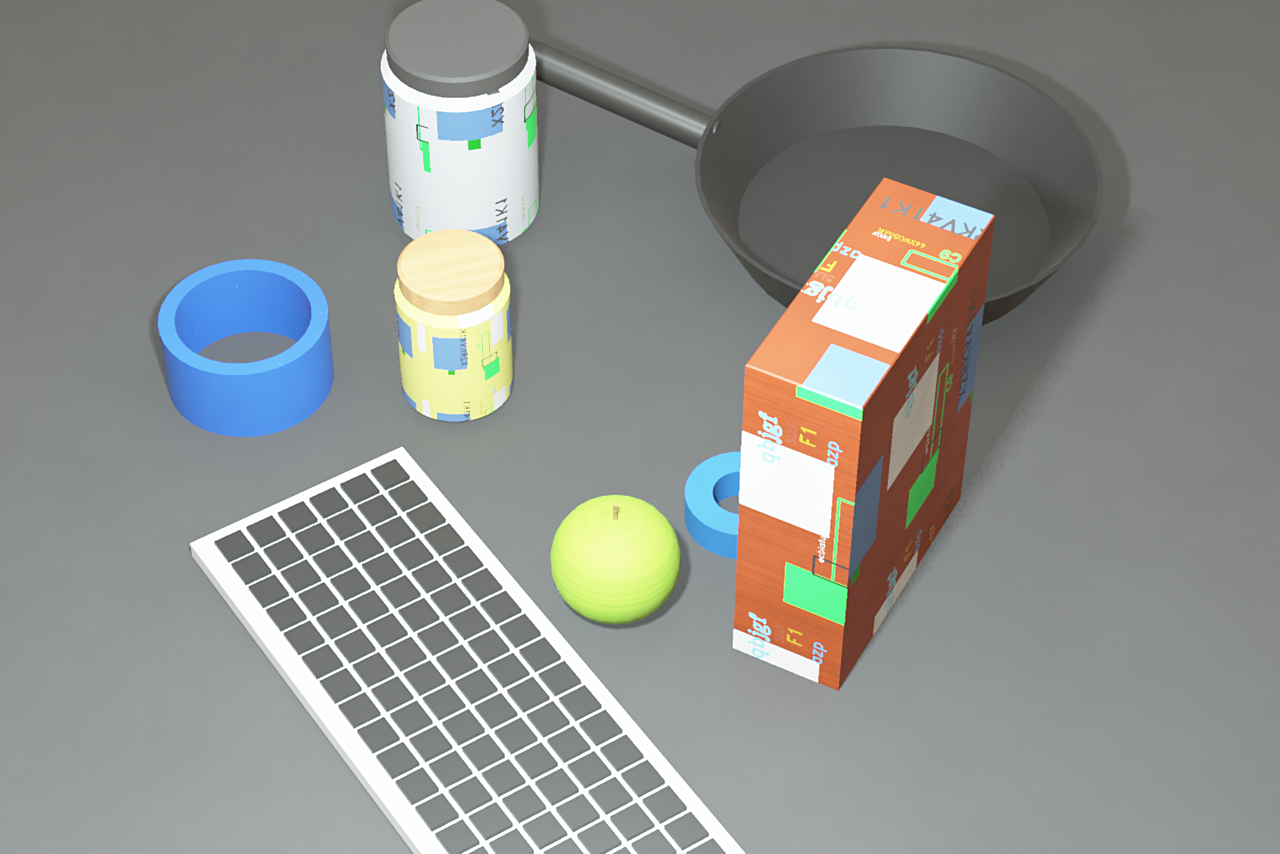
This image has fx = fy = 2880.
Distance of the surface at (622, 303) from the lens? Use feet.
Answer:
5.5
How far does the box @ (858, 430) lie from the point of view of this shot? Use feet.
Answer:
4.4
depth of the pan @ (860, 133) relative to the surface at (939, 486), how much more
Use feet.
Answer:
0.9
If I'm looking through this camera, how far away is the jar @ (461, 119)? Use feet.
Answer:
5.3
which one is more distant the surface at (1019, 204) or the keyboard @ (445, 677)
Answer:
surface at (1019, 204)
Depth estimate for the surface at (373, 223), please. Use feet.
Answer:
5.7
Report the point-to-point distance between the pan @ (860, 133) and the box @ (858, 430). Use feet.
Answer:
1.6
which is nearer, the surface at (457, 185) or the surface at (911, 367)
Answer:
surface at (911, 367)
